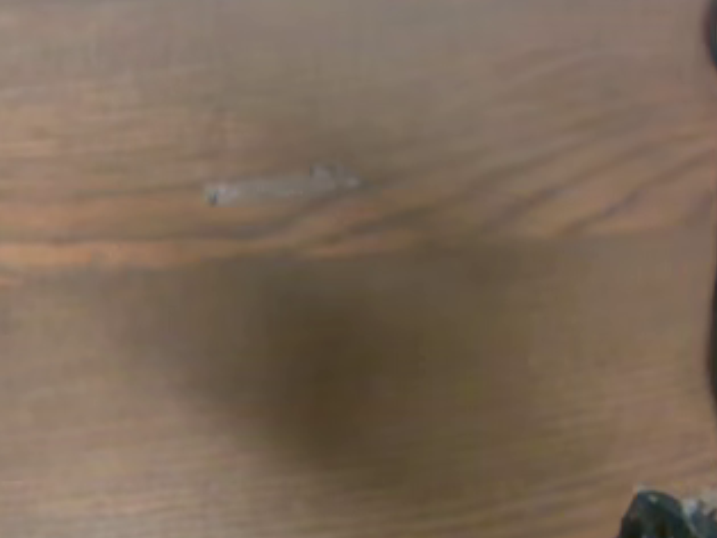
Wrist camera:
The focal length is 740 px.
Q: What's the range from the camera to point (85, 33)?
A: 43.3 cm
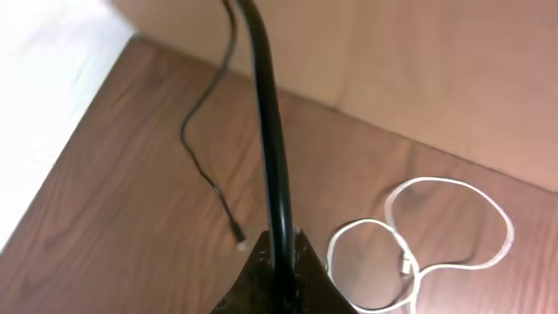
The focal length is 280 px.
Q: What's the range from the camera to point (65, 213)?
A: 46.5 cm
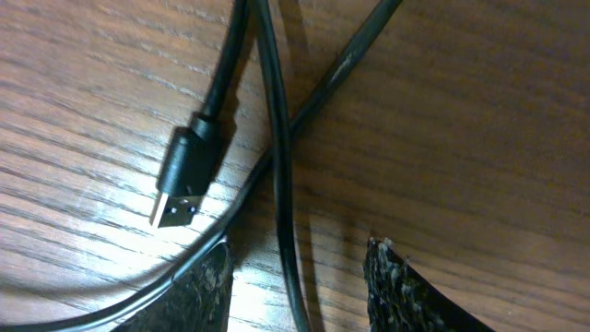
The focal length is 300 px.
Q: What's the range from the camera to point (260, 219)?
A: 9.6 cm
